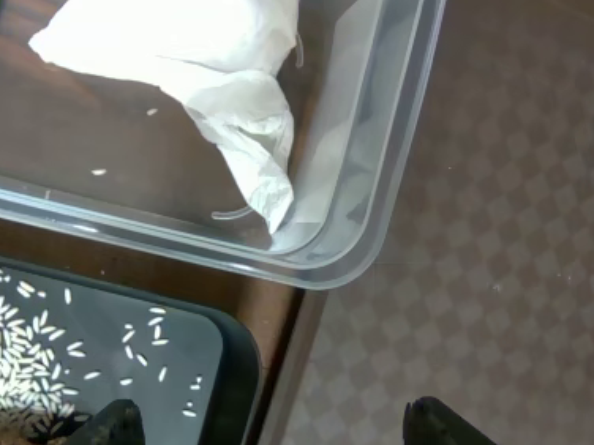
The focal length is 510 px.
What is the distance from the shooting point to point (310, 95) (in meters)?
0.239

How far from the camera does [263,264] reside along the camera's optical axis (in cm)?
13.7

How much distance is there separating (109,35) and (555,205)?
228 mm

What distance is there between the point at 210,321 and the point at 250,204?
5.5cm

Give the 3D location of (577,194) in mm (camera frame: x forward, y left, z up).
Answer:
(273, -146, 14)

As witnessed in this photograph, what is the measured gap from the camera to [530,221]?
266 mm

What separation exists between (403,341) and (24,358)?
0.557ft

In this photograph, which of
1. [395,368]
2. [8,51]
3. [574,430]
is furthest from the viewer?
[574,430]

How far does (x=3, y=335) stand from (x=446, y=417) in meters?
0.190

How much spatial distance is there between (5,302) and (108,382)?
5.4 cm

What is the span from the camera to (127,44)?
20.8cm

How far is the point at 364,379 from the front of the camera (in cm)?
24.3

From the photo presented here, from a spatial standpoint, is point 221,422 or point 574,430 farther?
point 574,430

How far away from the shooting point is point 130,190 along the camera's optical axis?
0.220 metres

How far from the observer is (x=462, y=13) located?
25.9 cm

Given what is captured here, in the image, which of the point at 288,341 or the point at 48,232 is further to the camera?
the point at 288,341

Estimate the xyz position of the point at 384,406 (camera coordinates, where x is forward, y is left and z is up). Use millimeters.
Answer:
(245, -42, -89)

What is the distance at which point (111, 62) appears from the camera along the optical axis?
0.208 m

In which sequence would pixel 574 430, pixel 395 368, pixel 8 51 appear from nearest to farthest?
pixel 8 51, pixel 395 368, pixel 574 430

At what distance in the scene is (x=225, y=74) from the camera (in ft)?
0.687

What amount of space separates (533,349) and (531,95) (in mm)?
130

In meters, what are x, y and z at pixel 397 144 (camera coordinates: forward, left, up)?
(0.156, -0.030, 0.023)

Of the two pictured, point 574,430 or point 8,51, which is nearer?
point 8,51
